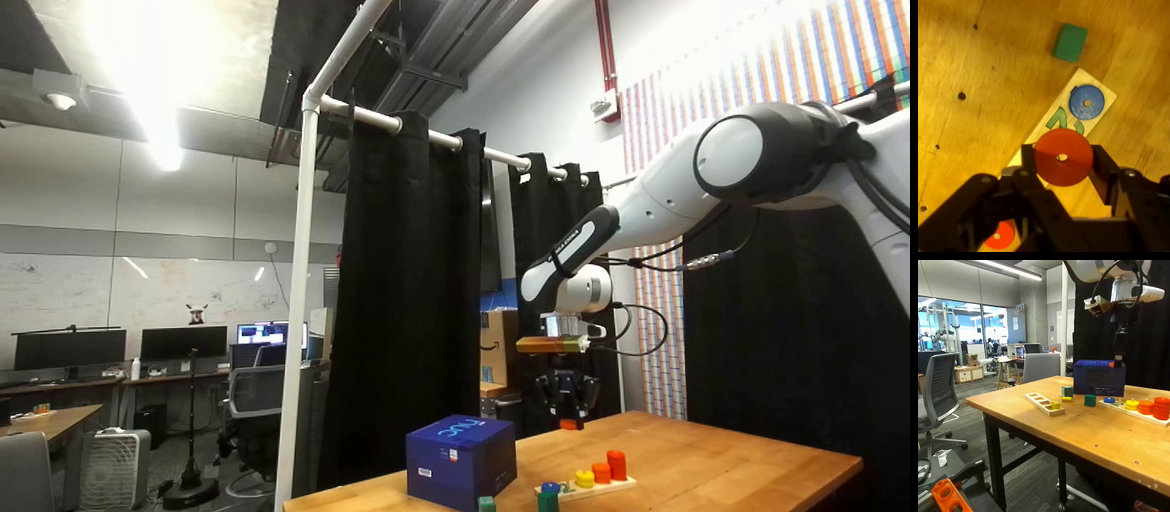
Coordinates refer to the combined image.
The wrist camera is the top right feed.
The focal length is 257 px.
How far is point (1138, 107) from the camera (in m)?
0.294
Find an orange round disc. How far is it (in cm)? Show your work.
Pixel: (1065, 173)
Edges: (1060, 128), (1068, 186)
Apparent size = √((1068 - 1060)² + (186 - 128)²) = 59 px
Physical size ≈ 3.7 cm
Depth = focal length × physical size / apparent size = 257 × 3.7 / 59 = 16.1 cm
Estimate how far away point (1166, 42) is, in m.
0.275
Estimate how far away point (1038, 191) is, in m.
0.104
